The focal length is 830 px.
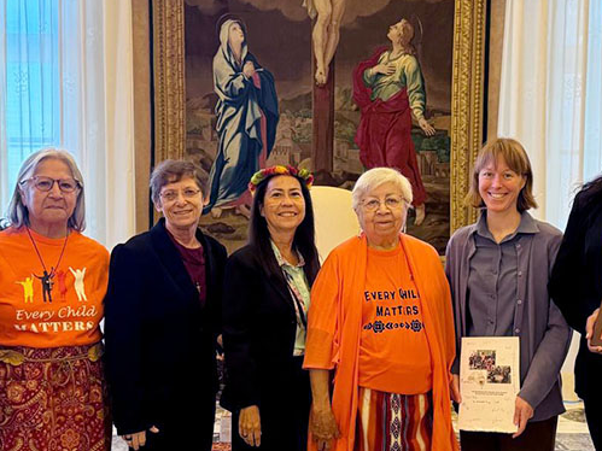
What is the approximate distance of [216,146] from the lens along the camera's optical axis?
7.21 meters

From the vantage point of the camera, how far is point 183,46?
7.21 meters

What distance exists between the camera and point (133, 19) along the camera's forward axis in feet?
23.7

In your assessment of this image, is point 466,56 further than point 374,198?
Yes

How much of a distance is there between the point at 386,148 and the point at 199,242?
14.1 ft

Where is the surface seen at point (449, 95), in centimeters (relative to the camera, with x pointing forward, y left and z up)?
(715, -128, 111)

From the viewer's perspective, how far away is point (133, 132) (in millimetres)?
7155

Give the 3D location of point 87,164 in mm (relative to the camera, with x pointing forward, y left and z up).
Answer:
(7096, 1739, 492)

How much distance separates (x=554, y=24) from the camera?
7.00 meters

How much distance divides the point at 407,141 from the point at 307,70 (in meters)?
1.04

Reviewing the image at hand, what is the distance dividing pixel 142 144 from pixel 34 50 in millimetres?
1129

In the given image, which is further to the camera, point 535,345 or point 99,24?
point 99,24

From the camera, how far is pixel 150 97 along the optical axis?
23.9ft

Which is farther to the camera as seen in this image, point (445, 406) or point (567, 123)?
point (567, 123)

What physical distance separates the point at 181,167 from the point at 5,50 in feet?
15.4

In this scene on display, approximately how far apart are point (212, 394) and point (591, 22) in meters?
5.47

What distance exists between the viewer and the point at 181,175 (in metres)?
2.95

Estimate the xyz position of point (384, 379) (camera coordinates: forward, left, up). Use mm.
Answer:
(2758, -279, -516)

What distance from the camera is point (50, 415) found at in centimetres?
274

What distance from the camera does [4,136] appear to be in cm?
711

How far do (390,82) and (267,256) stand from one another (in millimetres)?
4538
